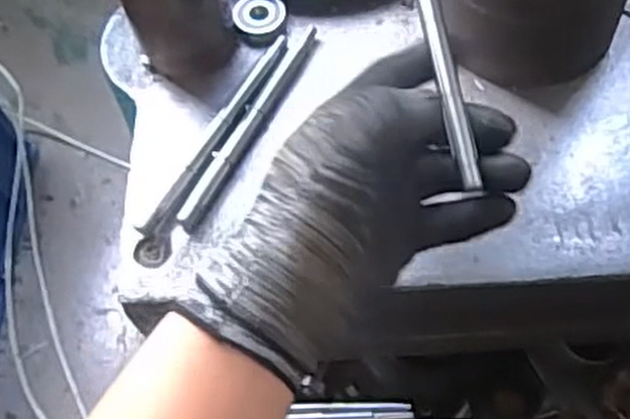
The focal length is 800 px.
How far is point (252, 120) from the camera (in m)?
0.507
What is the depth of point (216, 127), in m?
0.500
